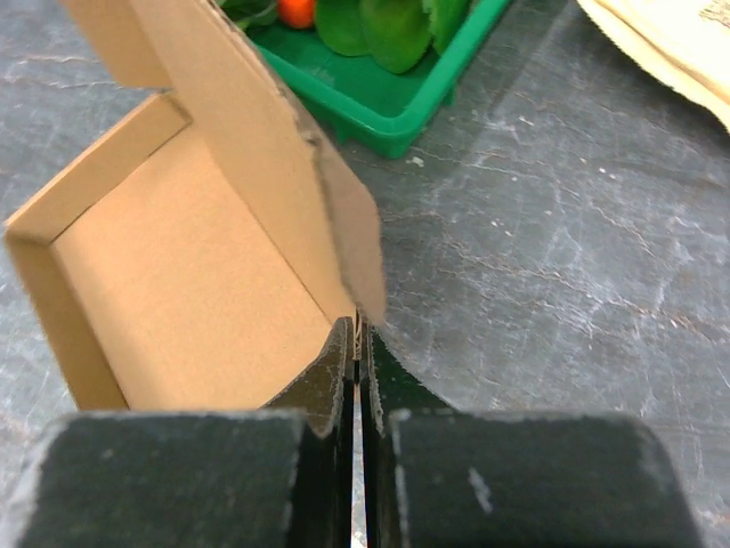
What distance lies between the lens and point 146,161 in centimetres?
30.3

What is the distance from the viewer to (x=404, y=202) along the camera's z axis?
0.29 meters

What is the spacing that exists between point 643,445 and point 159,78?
0.943 feet

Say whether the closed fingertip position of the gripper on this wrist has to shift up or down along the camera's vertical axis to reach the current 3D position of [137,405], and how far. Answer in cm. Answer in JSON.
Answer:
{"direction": "down", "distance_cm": 6.0}

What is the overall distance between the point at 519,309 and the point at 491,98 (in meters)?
0.14

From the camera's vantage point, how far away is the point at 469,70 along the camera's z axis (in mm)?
304

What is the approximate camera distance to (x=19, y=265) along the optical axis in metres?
0.27

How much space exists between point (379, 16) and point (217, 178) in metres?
0.16

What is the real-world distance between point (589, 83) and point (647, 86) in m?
0.04

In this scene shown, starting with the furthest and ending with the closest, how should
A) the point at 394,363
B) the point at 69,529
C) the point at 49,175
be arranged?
the point at 49,175, the point at 394,363, the point at 69,529

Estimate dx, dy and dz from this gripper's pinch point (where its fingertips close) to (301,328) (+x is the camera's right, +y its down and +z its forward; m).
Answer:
(-0.033, 0.013, 0.109)

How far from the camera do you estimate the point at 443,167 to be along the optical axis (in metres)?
0.29

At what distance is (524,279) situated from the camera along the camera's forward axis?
274 millimetres

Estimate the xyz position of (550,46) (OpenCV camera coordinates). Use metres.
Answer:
(0.128, -0.156, 0.302)

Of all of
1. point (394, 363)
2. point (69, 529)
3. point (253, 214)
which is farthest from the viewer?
point (253, 214)

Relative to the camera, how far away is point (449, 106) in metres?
0.30

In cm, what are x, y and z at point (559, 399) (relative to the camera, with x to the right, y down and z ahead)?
(11.5, 7.3, 25.9)

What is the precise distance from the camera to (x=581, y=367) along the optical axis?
262mm

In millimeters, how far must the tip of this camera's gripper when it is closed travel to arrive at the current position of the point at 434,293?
136

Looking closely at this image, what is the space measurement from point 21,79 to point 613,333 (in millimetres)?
454

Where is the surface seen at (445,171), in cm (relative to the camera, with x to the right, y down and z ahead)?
(5.4, -6.7, 29.2)

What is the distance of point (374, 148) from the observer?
292mm

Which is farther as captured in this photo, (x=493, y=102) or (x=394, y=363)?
(x=493, y=102)

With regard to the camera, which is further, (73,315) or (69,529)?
(73,315)

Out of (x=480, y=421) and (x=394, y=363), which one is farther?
(x=394, y=363)

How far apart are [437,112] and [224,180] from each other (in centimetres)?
14.9

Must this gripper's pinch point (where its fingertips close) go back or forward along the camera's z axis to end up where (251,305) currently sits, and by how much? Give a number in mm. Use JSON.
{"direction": "forward", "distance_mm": 117}
